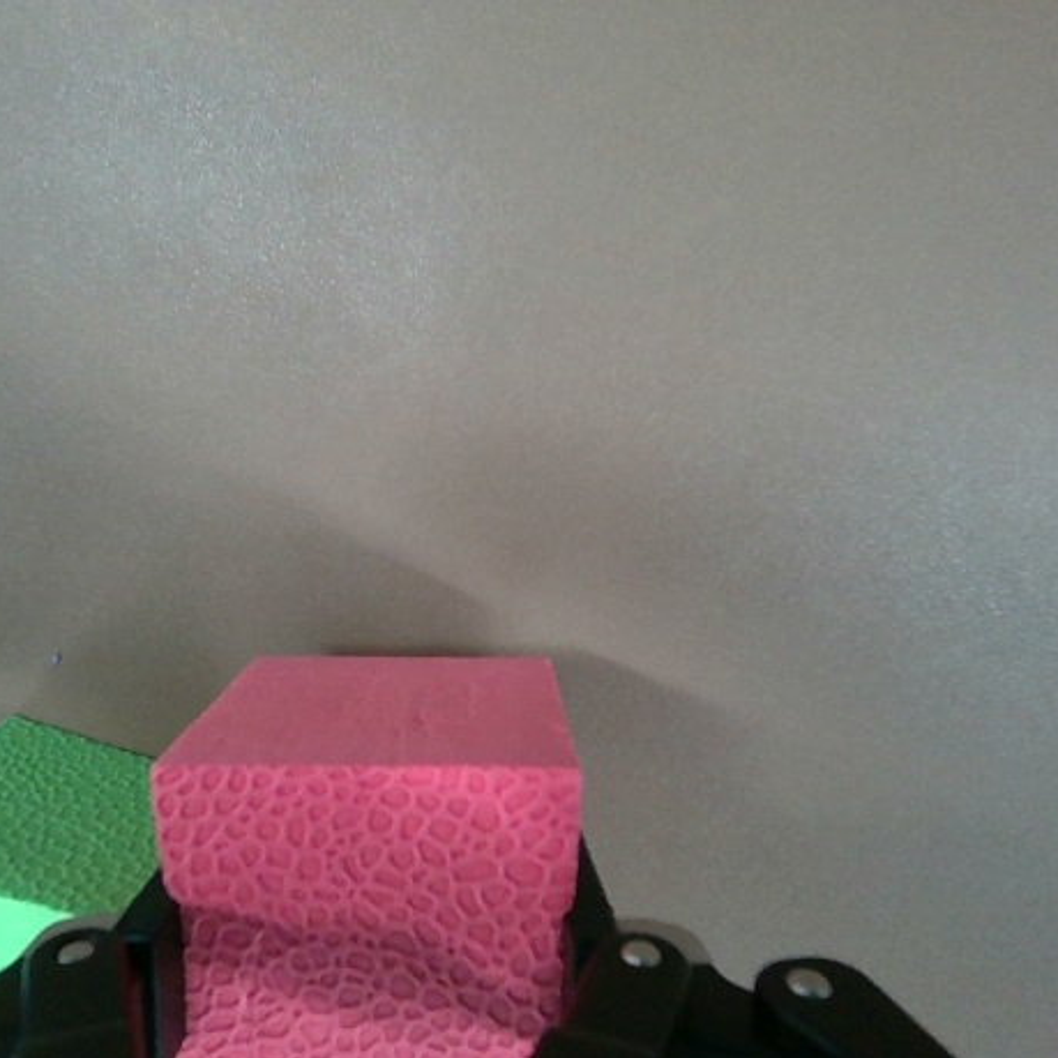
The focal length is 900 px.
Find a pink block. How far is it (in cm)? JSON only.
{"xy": [367, 817], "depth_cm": 12.7}
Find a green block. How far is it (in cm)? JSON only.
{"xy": [24, 835], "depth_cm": 18.2}
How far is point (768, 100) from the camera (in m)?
0.174
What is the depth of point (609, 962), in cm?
11.3
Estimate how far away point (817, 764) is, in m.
0.201
